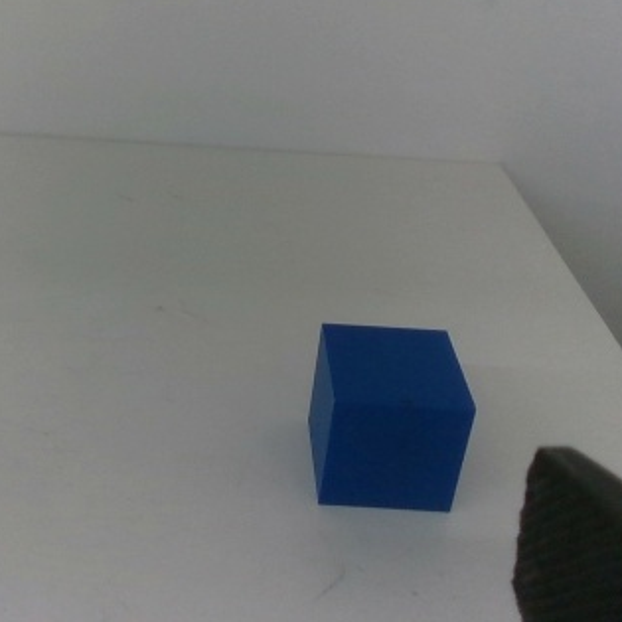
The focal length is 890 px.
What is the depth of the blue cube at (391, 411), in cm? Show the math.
True span ~ 6.9 cm
Edges: (386, 506), (397, 328)
Span in the image = sqrt((397 - 386)**2 + (506 - 328)**2) = 178 px
Depth = focal length * true span / span in the image = 890 * 6.9 / 178 = 34.5 cm
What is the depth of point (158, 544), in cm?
32.3
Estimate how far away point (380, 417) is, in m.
0.317
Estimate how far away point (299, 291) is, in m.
0.484
